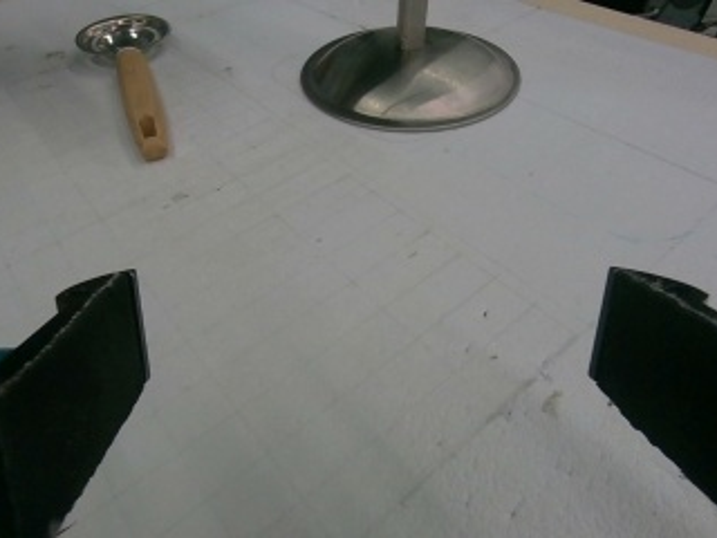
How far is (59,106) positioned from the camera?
12.60 inches

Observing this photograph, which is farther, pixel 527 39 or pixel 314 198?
pixel 527 39

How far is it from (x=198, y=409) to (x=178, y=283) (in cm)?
6.4

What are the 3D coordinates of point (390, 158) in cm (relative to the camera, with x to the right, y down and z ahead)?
(1.8, -6.2, 27.4)

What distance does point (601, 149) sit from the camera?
278 mm

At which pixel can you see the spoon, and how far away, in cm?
[135, 70], 31.4 cm

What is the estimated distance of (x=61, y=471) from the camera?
0.199 feet

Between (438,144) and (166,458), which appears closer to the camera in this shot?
(166,458)

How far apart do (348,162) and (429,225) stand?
6.5 cm

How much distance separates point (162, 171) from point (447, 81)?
7.27 inches

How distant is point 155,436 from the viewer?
166 mm

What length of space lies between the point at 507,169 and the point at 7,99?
34.4 centimetres

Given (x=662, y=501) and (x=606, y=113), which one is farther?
(x=606, y=113)

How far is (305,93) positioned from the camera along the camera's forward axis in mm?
322

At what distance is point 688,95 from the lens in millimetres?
314

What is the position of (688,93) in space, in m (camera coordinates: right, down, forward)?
(0.201, -0.108, 0.316)

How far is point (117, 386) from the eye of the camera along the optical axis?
0.07 meters

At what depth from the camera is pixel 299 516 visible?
0.492 ft
